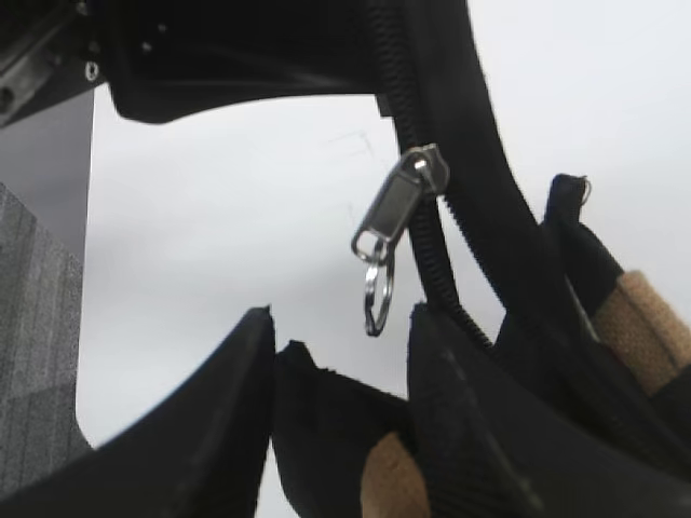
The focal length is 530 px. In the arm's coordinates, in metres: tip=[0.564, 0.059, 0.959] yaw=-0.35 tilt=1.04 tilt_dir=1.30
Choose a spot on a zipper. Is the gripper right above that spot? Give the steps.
Zipper: pixel (432, 216)
Where the gripper would land: (354, 385)
Error right in the image: about 0.023 m
Error up in the image: about 0.022 m
Image right, in the arm's axes = (cos(yaw), sin(yaw)) = (cos(-0.35), sin(-0.35)) = (0.939, -0.343)
Image up, in the arm's axes = (-sin(yaw), cos(yaw)) = (0.343, 0.939)
Move = error right * image right + error up * image up = 0.023 * (0.939, -0.343) + 0.022 * (0.343, 0.939) = (0.029, 0.013) m
Target = tip + move = (0.564, 0.059) + (0.029, 0.013) = (0.593, 0.072) m
Length of the move = sqrt(0.029^2 + 0.013^2) = 0.032 m
Lined up (within 0.02 m)? 0.032 >= 0.02, so no
